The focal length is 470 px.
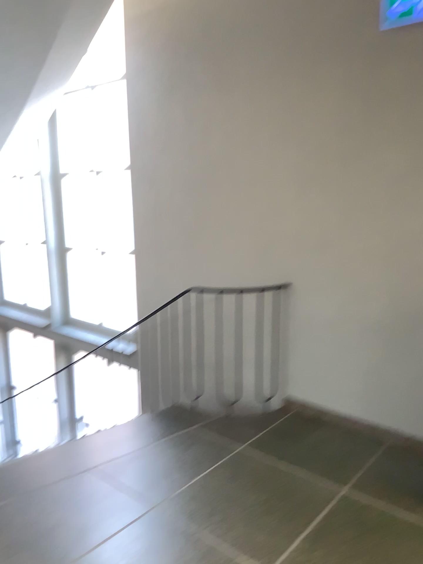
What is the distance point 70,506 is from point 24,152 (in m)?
3.53

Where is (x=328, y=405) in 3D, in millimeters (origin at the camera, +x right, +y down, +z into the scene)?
(807, 870, 3271)

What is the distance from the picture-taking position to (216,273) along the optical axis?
380cm

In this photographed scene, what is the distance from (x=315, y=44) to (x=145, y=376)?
312cm

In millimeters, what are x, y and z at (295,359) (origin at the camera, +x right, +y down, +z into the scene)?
(600, 571, 3406)

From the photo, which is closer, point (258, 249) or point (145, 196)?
point (258, 249)

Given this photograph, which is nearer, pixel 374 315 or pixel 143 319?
pixel 374 315

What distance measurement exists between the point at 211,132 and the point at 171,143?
0.44 meters

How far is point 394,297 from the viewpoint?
2855 millimetres

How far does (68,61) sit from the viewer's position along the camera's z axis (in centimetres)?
386

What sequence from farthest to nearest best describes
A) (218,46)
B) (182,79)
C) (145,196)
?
(145,196) > (182,79) > (218,46)

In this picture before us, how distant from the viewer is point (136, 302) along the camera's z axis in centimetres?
455

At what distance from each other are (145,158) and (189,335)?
5.26ft

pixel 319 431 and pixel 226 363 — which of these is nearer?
pixel 319 431

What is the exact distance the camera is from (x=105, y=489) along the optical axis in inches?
97.9

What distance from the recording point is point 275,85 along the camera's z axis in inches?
126

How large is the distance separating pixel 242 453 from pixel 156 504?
642 mm

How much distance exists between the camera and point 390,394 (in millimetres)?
2969

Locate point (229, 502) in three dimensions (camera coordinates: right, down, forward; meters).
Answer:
(0.08, 1.12, 2.36)

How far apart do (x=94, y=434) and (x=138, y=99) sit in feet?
9.14

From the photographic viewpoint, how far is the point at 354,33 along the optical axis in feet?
9.14

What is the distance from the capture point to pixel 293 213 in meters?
3.25

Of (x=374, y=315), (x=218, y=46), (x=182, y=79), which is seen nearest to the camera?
(x=374, y=315)
